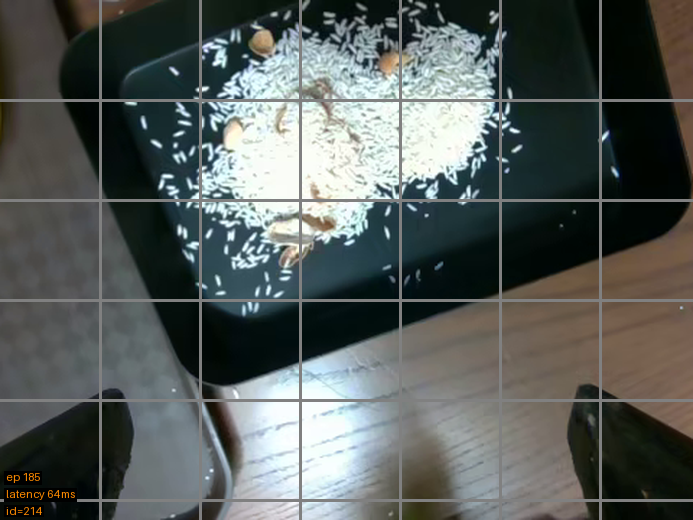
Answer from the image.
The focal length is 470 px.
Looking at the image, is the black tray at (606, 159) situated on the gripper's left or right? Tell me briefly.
Right for the black tray at (606, 159).
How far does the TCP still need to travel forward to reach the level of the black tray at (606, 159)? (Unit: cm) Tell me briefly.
About 18.9 cm, forward only.
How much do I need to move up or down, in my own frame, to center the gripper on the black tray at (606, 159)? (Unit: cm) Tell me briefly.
Go 1.3 cm up.
